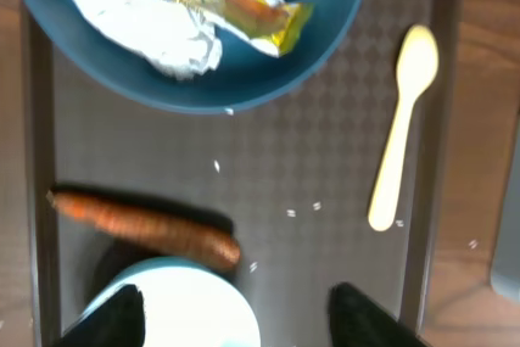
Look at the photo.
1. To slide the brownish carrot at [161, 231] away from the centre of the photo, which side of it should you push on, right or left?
right
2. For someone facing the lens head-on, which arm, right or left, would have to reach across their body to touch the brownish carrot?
left
